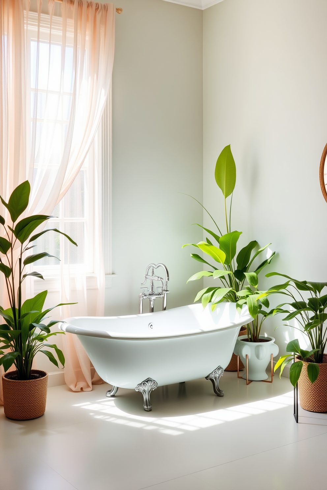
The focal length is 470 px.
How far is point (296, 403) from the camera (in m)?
2.809
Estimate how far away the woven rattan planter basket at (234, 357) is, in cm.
380.1
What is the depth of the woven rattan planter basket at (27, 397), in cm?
280.3
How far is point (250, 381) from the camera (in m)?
3.467
